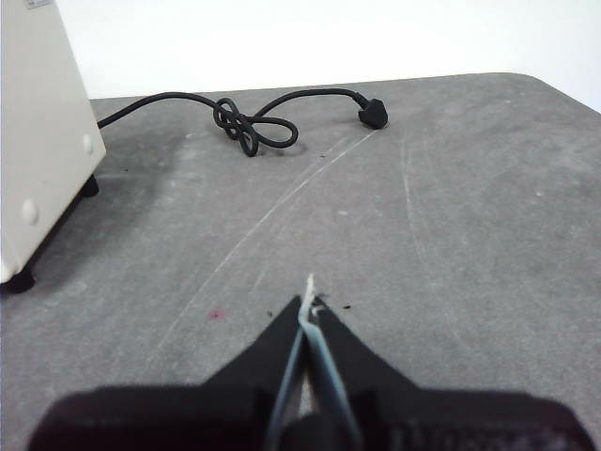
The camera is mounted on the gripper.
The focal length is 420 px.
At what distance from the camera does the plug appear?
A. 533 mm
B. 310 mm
A. 533 mm
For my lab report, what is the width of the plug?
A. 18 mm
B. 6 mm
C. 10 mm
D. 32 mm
D. 32 mm
